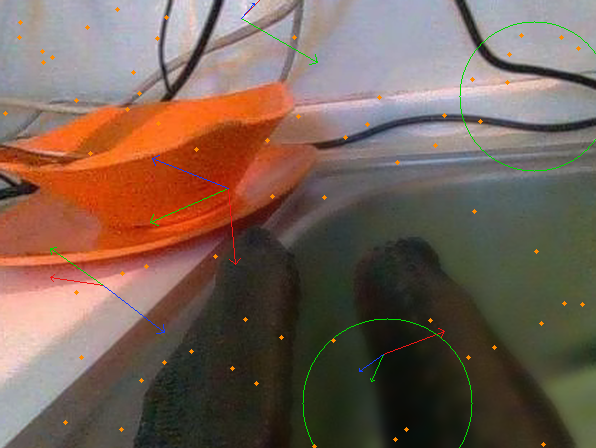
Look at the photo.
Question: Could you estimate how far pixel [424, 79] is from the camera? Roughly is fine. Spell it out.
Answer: eighteen inches

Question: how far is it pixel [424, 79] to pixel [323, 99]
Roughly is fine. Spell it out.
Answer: three inches

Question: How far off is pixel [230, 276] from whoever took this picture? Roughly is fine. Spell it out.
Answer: three inches

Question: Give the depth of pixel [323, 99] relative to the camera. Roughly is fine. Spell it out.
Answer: nineteen inches

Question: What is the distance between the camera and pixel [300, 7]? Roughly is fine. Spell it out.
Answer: seventeen inches

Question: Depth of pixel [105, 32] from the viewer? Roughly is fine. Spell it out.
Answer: twenty-one inches

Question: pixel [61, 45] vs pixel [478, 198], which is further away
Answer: pixel [61, 45]

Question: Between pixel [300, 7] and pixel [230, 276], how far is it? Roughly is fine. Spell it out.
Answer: fifteen inches

